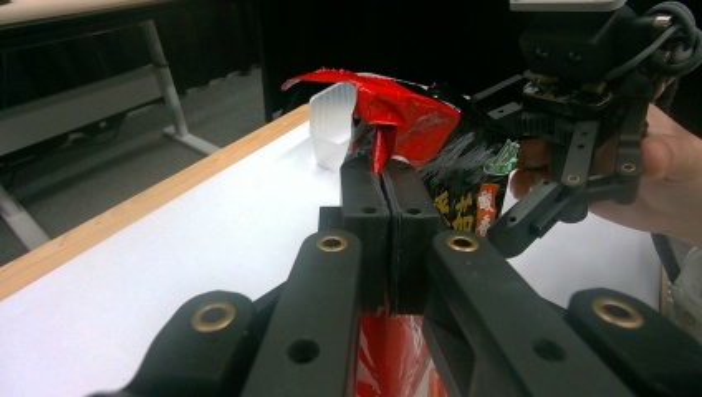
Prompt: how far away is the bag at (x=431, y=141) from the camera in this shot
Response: about 0.125 m

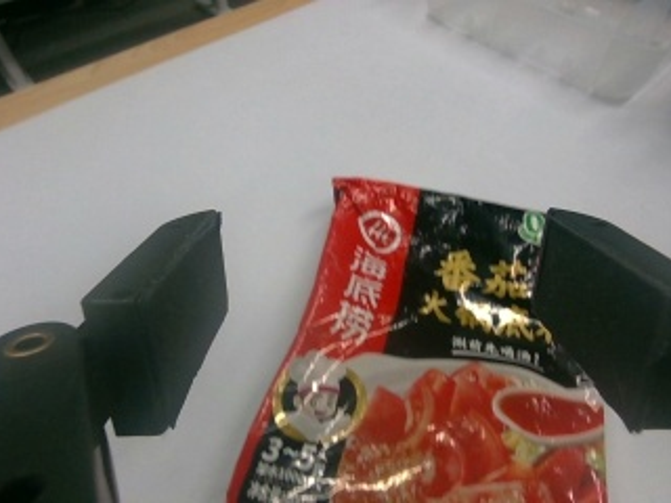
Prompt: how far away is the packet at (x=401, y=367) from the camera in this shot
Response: about 0.203 m

